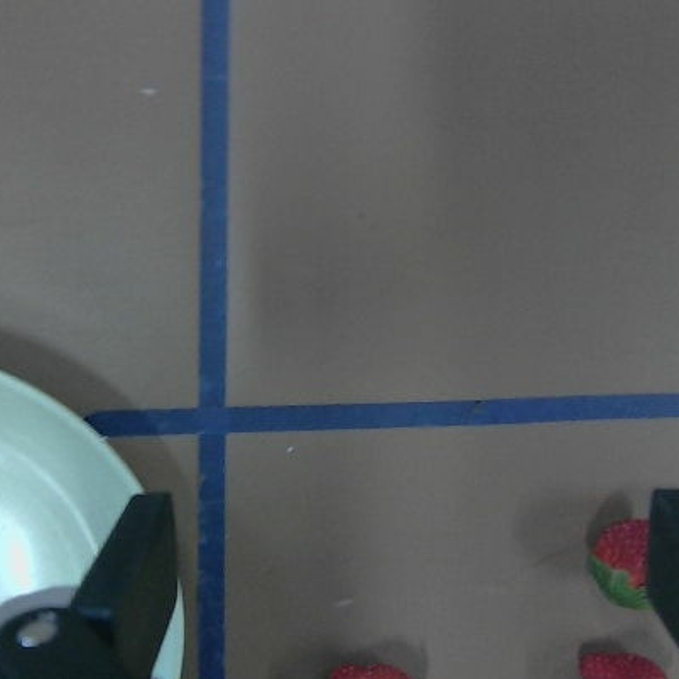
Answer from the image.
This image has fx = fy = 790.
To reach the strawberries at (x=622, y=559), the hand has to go right.
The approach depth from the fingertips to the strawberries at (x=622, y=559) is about 13 cm.
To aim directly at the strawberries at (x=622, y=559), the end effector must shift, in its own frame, down.
